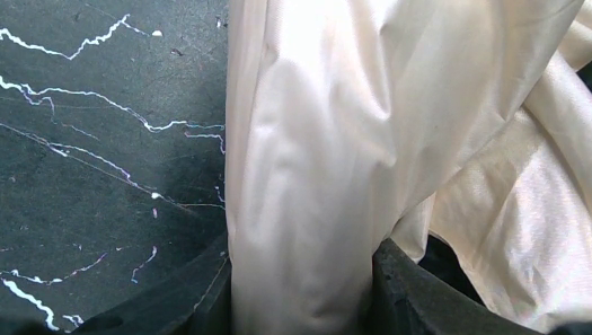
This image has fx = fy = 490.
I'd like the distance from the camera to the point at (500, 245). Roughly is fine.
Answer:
12 cm
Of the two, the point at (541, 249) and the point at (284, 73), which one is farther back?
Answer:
the point at (541, 249)
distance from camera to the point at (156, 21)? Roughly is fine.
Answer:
14 cm
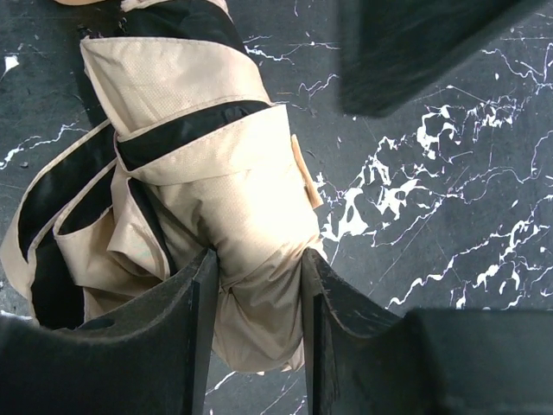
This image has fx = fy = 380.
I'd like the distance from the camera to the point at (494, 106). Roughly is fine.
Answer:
29 cm
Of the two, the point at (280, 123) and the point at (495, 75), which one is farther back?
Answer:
the point at (495, 75)
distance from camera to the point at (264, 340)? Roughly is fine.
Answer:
14 cm
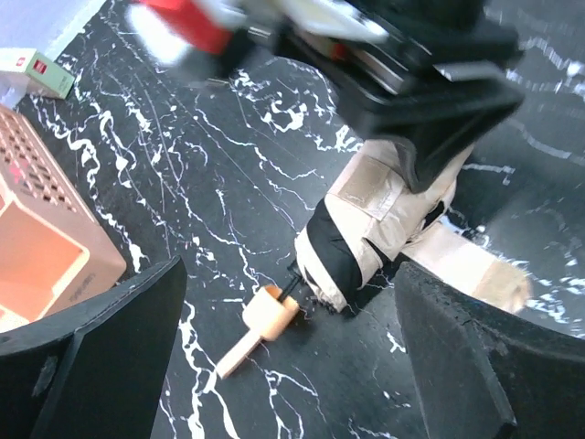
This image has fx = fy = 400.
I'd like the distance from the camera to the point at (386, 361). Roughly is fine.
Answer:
25 cm
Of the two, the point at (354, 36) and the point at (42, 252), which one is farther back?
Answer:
the point at (42, 252)
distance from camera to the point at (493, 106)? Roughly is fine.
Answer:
18 cm
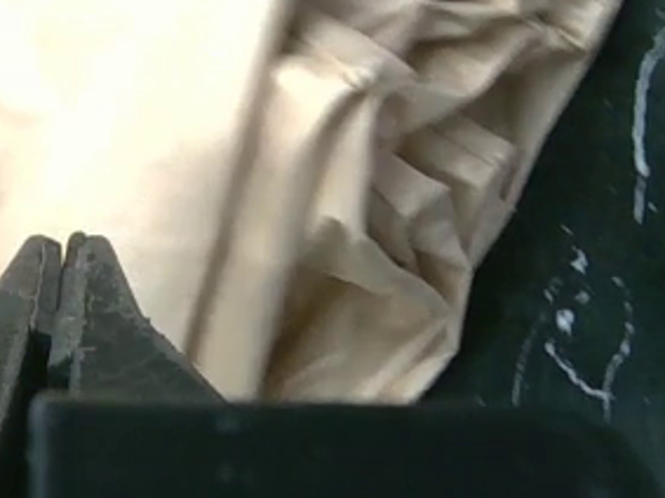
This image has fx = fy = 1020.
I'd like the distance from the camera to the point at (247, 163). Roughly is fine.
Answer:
17 cm
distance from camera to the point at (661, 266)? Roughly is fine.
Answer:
23 cm
